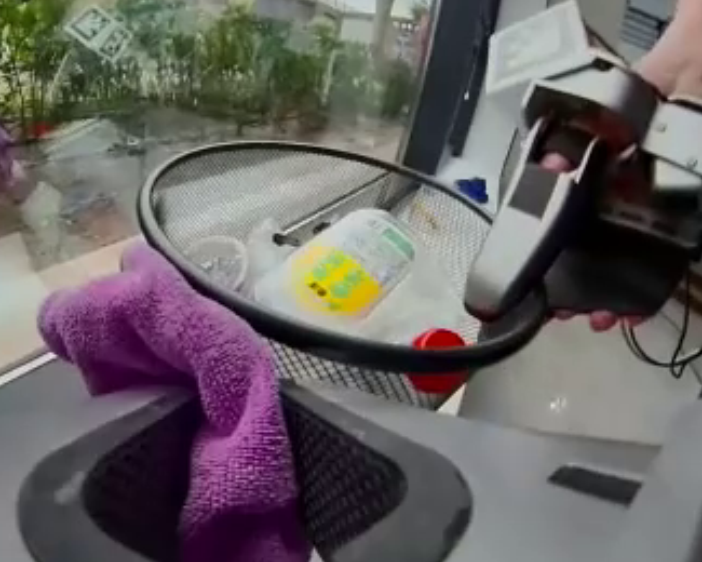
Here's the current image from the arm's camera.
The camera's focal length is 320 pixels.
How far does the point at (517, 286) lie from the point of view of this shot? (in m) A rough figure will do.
0.16 m.
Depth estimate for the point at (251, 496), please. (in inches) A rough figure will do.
Roughly 3 in from the viewpoint.
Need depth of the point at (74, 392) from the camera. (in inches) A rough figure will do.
Depth: 9 in.
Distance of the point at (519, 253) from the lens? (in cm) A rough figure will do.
I'd say 16 cm.
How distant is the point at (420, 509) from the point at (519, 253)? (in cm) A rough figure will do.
Roughly 14 cm.
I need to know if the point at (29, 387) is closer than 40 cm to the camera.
Yes
